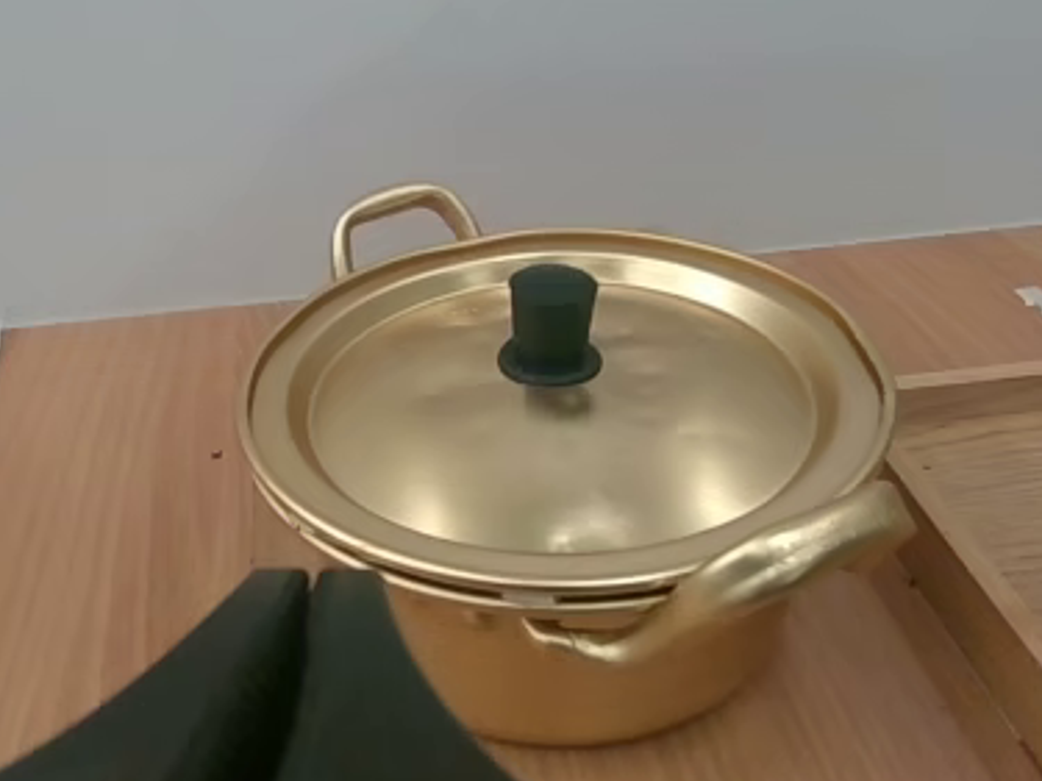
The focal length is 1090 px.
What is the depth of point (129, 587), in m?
0.335
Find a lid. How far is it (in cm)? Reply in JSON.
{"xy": [634, 434], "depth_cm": 26.2}
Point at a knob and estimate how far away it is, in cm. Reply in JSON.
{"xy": [546, 323], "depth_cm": 27.3}
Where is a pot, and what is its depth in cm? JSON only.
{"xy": [623, 676], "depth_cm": 24.7}
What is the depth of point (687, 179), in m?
0.484
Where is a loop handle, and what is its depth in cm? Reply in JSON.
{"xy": [759, 565], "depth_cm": 20.1}
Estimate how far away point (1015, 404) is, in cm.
36.6
